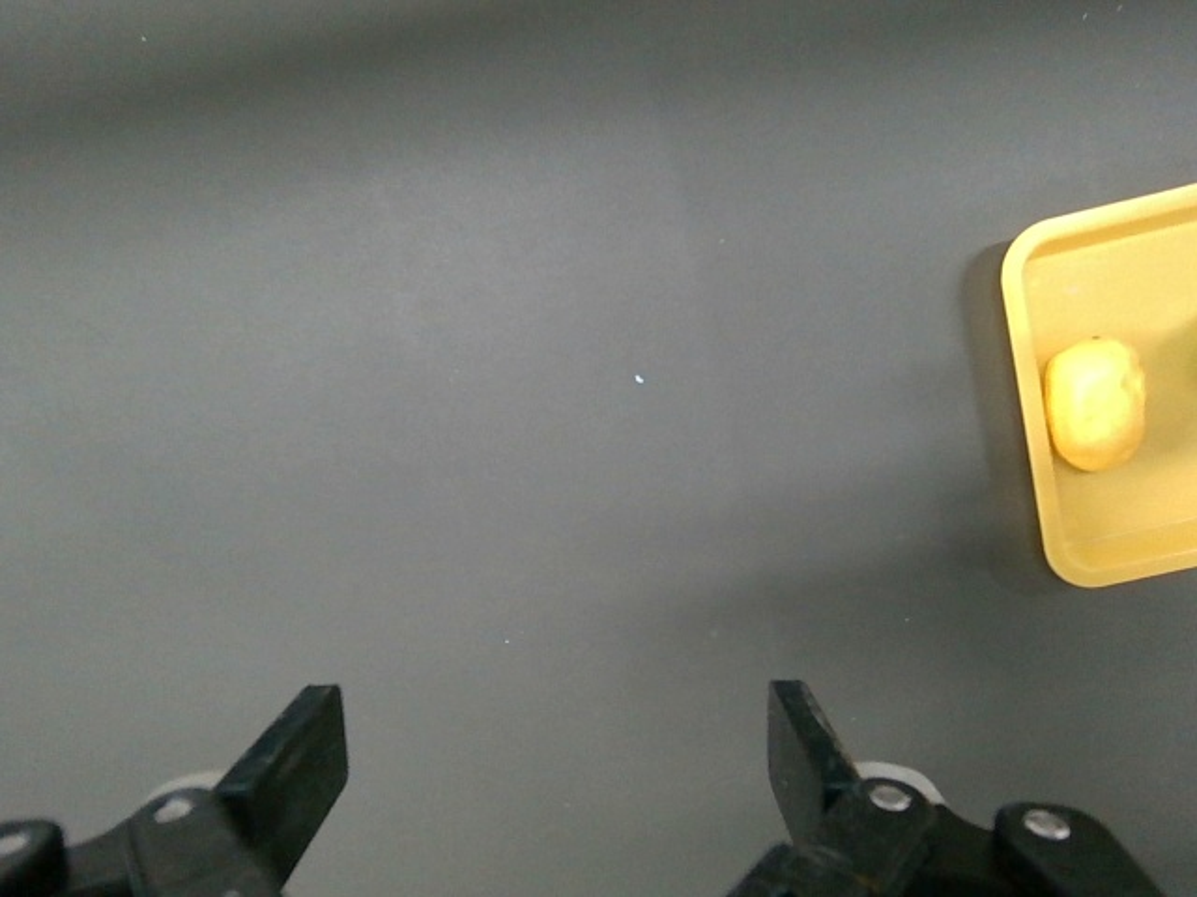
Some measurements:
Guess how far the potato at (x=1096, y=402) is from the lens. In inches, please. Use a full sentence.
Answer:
The estimated depth of the potato at (x=1096, y=402) from the camera is 18.8 in.
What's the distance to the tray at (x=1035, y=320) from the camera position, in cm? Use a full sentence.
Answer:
The camera is separated from the tray at (x=1035, y=320) by 51.5 cm.
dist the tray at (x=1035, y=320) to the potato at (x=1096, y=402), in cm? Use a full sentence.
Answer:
The vector from the tray at (x=1035, y=320) to the potato at (x=1096, y=402) has a length of 7.4 cm.
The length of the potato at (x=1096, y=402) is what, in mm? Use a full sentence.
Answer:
The actual length of the potato at (x=1096, y=402) is close to 89 mm.
